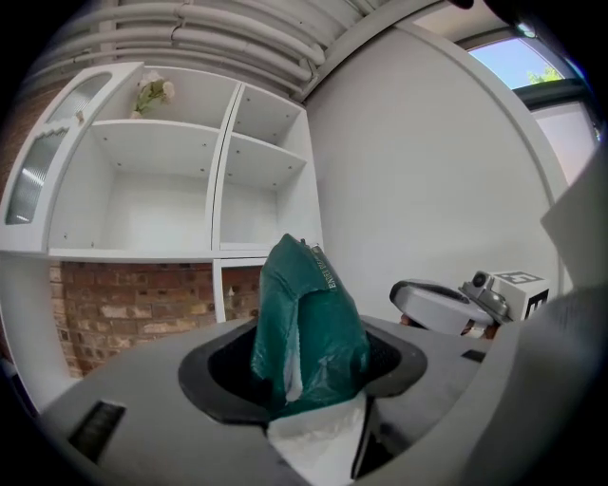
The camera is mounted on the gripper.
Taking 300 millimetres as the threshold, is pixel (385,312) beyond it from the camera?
Yes.
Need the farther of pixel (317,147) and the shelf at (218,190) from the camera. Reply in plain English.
Measured from the camera, the farther of pixel (317,147) and the shelf at (218,190) is pixel (317,147).
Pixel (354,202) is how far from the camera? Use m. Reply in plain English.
The depth of pixel (354,202) is 0.744 metres.
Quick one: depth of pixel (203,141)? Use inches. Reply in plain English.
From the viewpoint of this photo, pixel (203,141) is 12.4 inches away.
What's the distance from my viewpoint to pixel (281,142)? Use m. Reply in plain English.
Pixel (281,142) is at a depth of 0.637 metres.
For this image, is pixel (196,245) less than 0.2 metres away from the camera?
No.
